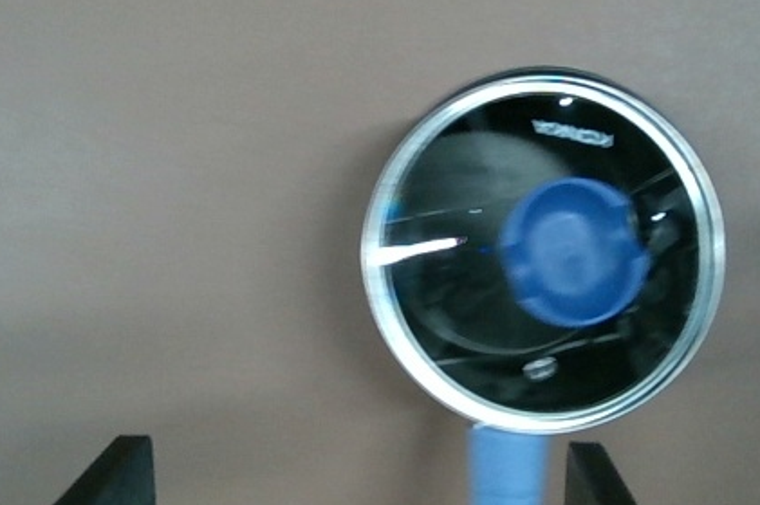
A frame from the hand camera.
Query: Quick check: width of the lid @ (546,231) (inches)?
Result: 6.7 inches
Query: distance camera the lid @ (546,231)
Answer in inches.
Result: 11.6 inches
